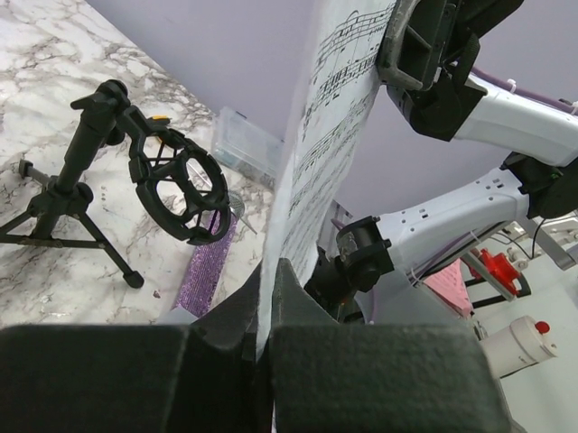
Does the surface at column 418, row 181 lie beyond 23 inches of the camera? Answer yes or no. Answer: yes
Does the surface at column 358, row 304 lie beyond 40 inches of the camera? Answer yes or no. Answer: no
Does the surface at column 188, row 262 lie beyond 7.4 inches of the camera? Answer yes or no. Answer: yes
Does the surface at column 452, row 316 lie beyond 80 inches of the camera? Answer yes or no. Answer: no
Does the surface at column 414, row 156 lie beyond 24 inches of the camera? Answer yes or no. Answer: yes
